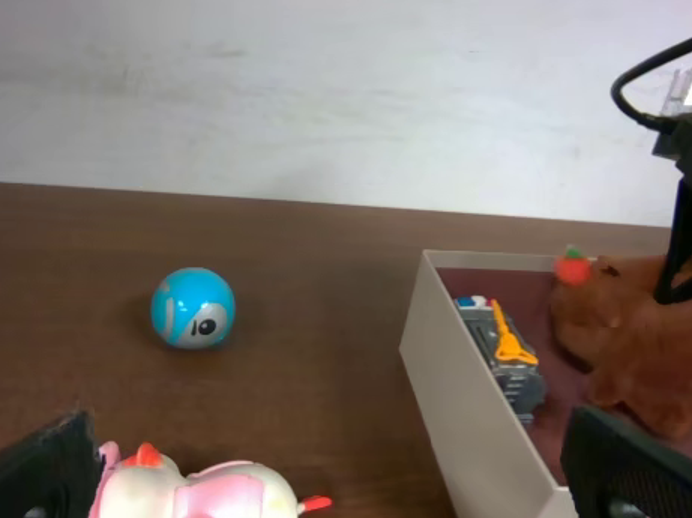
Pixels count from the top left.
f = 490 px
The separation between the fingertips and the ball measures 254 millimetres.
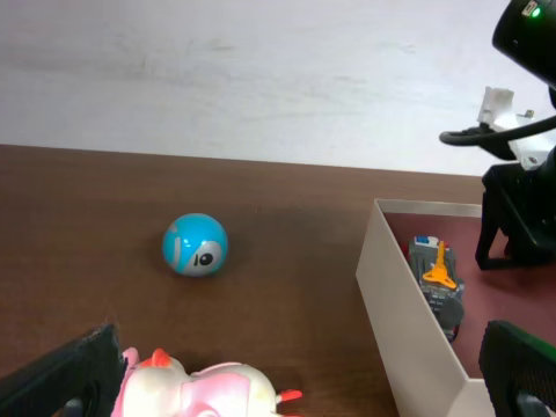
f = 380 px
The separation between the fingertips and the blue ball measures 254 millimetres.
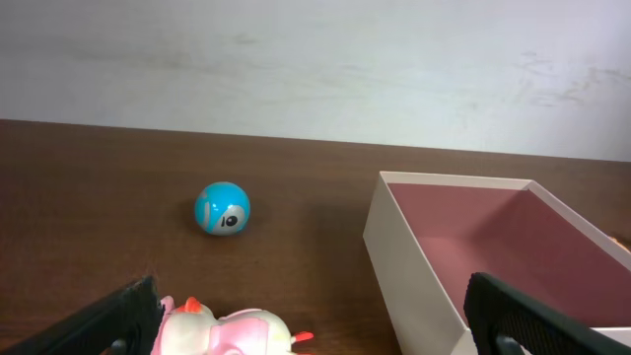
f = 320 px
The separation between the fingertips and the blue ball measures 254 millimetres.
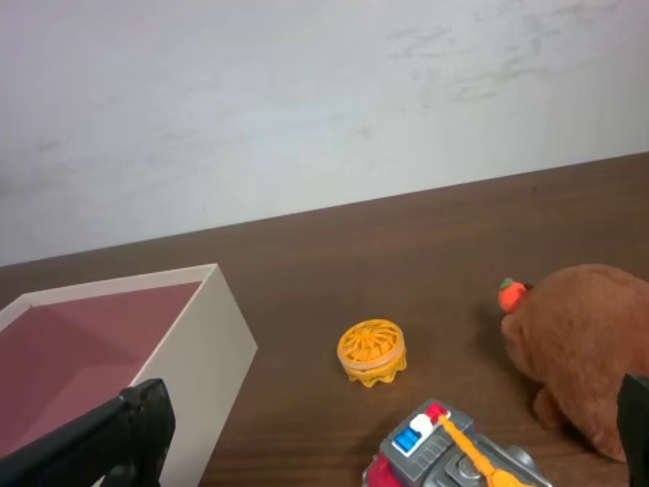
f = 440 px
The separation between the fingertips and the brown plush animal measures 178 millimetres.
